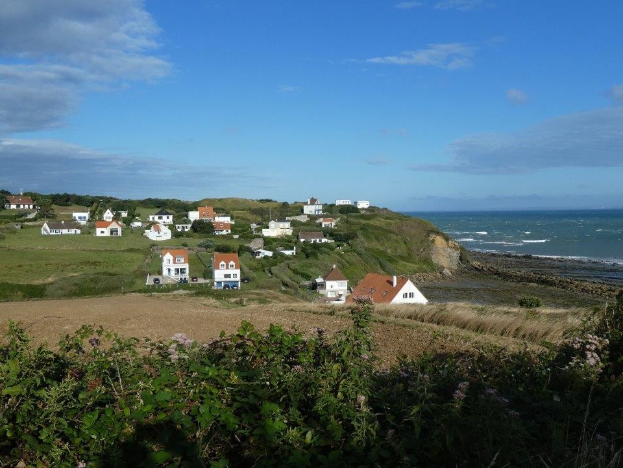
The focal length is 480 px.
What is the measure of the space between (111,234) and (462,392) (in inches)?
3090

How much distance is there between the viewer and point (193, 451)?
293 cm

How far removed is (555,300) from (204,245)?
45.1m

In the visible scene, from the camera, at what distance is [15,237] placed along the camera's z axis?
63.3 metres

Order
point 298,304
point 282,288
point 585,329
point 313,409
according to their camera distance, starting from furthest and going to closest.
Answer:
1. point 282,288
2. point 298,304
3. point 585,329
4. point 313,409

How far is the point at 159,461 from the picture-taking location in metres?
2.70

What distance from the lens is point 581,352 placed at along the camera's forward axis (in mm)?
5855

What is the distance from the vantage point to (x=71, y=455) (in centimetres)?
294

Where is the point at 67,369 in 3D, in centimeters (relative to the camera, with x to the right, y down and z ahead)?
(-200, 111, 385)

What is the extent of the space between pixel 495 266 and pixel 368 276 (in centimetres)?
4413

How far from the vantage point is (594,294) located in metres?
51.7

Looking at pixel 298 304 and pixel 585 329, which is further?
pixel 298 304

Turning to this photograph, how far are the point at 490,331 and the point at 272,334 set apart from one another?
11880mm

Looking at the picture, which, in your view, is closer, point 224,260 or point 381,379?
point 381,379

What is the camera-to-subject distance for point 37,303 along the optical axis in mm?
26846

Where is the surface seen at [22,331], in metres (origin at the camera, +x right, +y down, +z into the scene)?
(-2.47, 0.84, 4.01)

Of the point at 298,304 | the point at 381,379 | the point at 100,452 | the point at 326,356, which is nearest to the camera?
the point at 100,452

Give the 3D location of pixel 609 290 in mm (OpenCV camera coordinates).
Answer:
(31388, 5935, 52015)

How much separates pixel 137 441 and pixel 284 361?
1443 mm

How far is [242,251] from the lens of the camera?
67847mm

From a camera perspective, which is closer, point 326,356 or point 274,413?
point 274,413

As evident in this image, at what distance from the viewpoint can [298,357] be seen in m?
4.01

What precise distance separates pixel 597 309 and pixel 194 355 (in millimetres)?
6976
